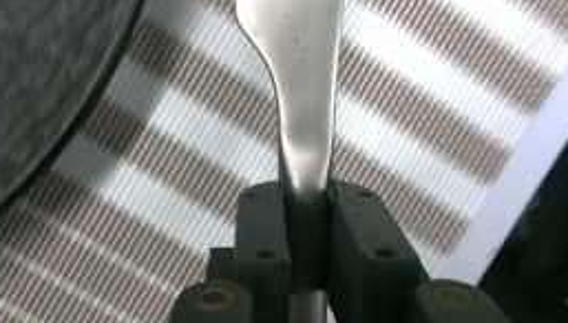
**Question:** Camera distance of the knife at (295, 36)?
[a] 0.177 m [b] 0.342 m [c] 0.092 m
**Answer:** c

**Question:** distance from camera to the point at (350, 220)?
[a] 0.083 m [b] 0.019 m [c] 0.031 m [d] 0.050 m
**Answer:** a

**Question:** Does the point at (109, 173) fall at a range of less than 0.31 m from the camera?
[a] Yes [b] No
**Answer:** a

